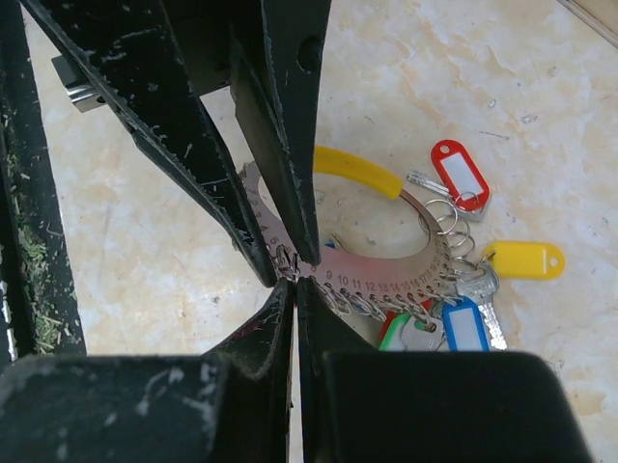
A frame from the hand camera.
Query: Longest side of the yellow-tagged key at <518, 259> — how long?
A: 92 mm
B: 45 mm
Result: B
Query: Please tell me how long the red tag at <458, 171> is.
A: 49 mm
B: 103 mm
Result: A
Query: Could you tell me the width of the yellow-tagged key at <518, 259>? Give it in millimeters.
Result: 22 mm.
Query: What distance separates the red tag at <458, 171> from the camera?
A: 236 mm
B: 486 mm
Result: A
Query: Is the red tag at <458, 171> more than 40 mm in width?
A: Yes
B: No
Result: B
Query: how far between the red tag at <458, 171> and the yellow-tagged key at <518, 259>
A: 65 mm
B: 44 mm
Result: A
